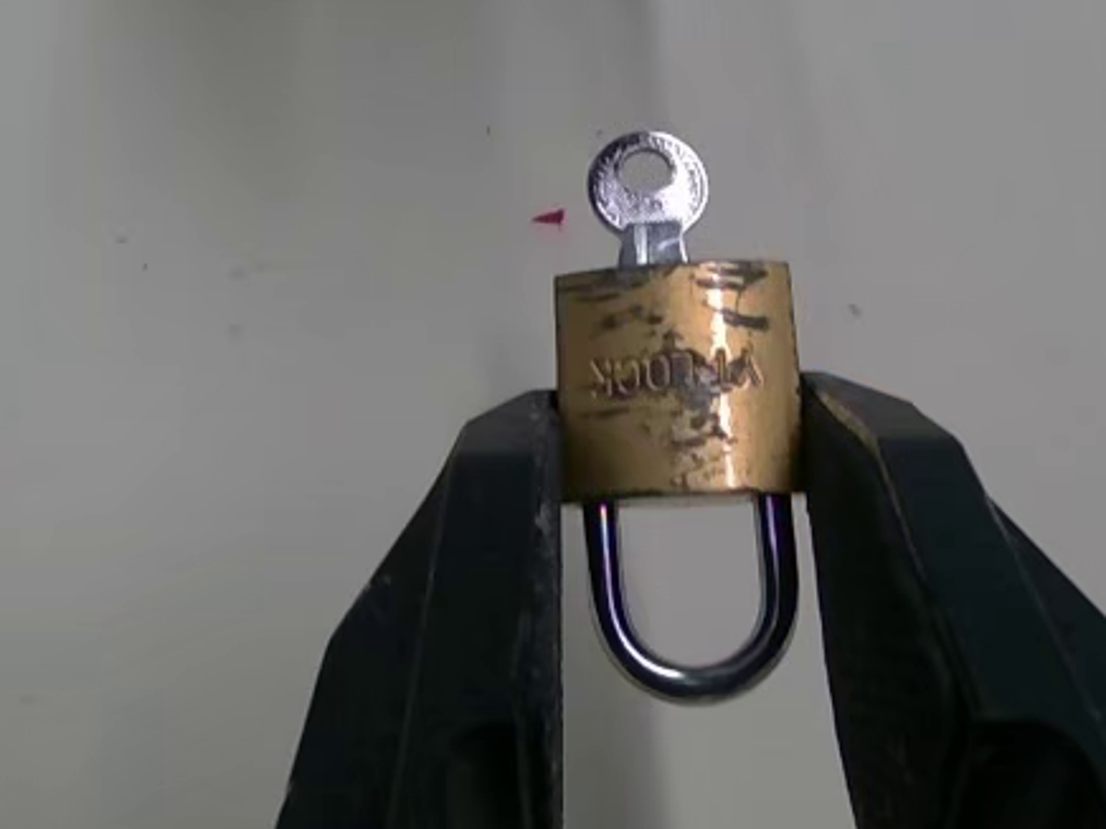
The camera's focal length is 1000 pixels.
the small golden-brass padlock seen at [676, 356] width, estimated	2 centimetres.
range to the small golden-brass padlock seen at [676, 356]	9 centimetres.
